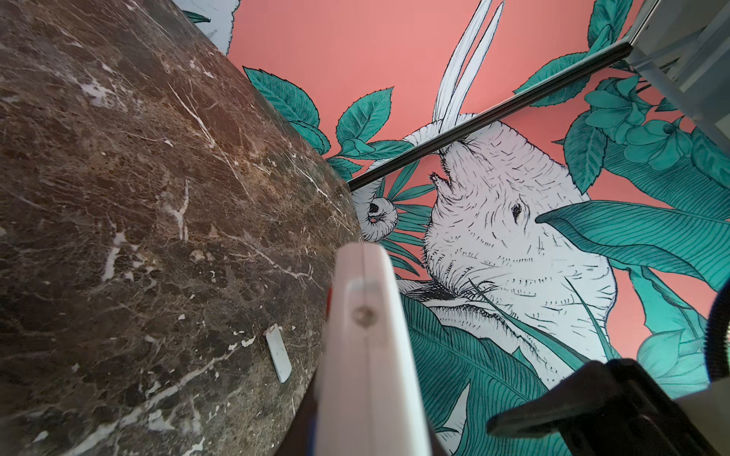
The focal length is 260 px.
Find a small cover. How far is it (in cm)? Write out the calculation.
Position in the image: (278, 353)
Edges: (270, 326), (287, 379)
Size in pixels = sqrt((287 - 270)^2 + (379 - 326)^2) = 56 px
Real size ≈ 6.4 cm
Distance from the camera = focal length * real size / size in pixels = 260 * 6.4 / 56 = 29.7 cm
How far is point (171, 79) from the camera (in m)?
0.320
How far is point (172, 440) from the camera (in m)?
0.188
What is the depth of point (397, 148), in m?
0.915
